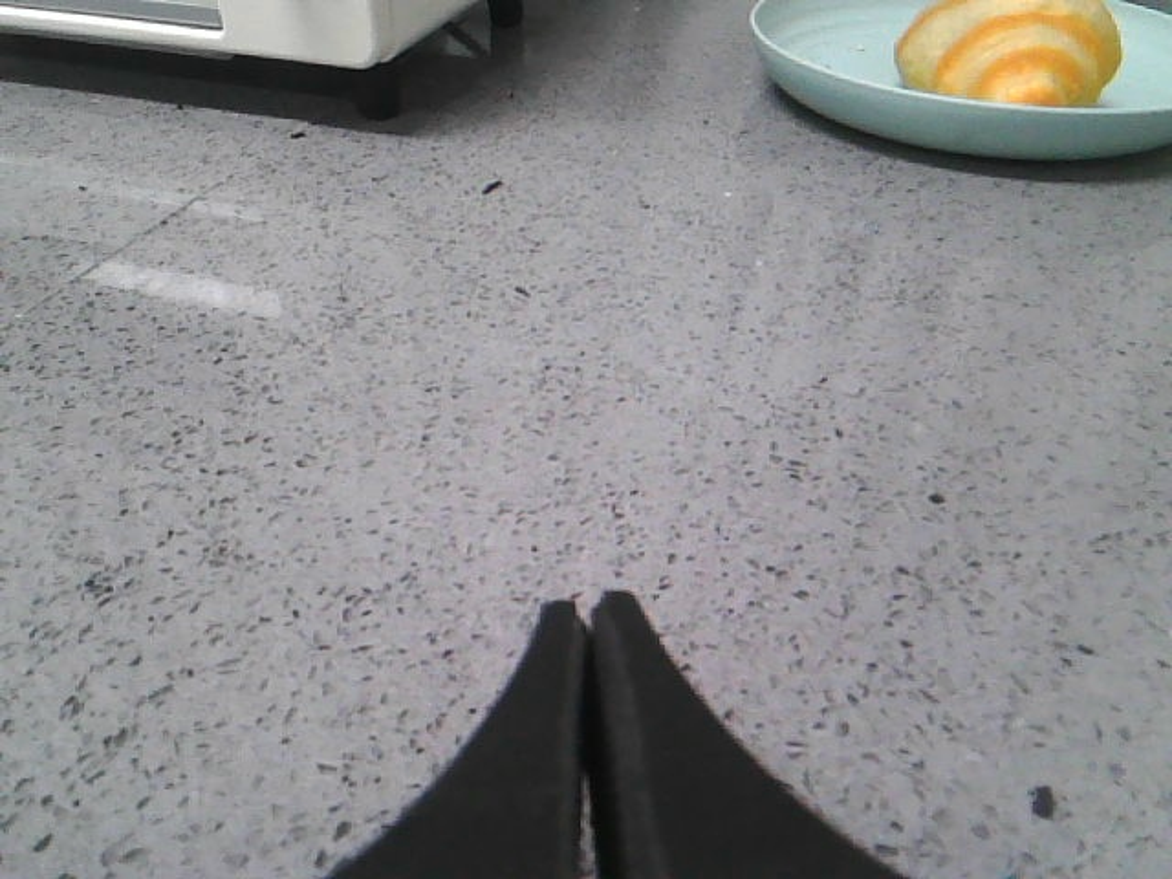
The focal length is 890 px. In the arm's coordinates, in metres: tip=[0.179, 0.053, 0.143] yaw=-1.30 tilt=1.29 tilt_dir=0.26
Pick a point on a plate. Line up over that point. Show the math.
Plate: pixel (953, 119)
Spot straight below the gripper: (599, 817)
Offset right in the image ≈ 0.133 m
Offset up in the image ≈ 0.242 m
Image right, in the arm's axes = (cos(yaw), sin(yaw)) = (cos(-1.30), sin(-1.30)) = (0.267, -0.964)
Image up, in the arm's axes = (-sin(yaw), cos(yaw)) = (0.964, 0.267)
Move = offset right × image right + offset up × image up = 0.133 × (0.267, -0.964) + 0.242 × (0.964, 0.267) = (0.269, -0.064) m
Target = tip + move = (0.179, 0.053) + (0.269, -0.064) = (0.448, -0.011) m
Length of the move = √(0.269² + (-0.064)²) = 0.277 m
Already lined up (within 0.02 m)? 0.277 ≥ 0.02, so no
